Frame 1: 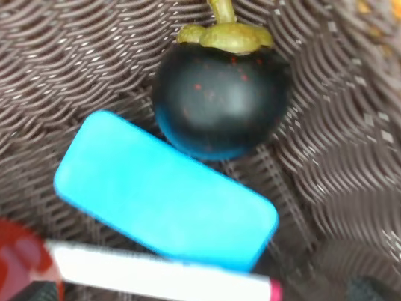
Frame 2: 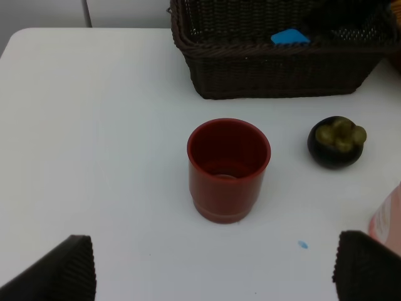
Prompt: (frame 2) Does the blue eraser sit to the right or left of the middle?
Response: right

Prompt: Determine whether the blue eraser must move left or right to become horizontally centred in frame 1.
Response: right

